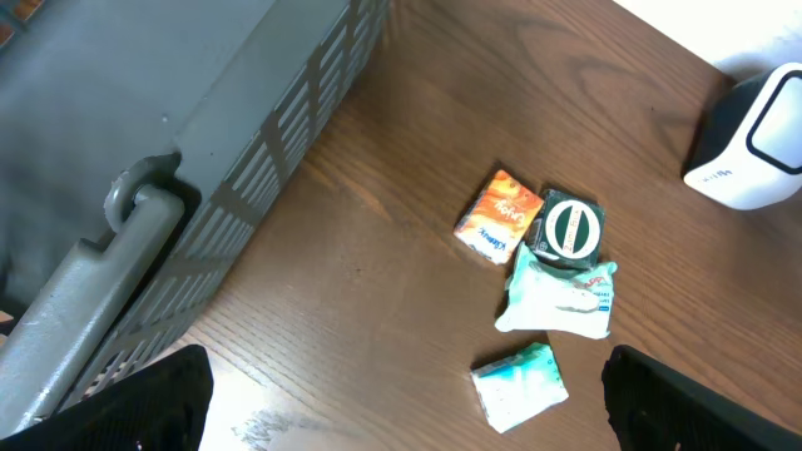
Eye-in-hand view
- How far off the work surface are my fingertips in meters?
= 0.279
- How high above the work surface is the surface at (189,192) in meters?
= 0.266
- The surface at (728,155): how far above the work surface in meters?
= 0.055
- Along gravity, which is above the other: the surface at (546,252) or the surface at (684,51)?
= surface at (546,252)
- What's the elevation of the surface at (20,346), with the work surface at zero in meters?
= 0.275
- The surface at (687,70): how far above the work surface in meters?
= 0.000
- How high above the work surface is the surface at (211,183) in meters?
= 0.266
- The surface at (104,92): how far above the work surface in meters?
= 0.017
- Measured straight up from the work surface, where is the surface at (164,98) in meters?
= 0.017
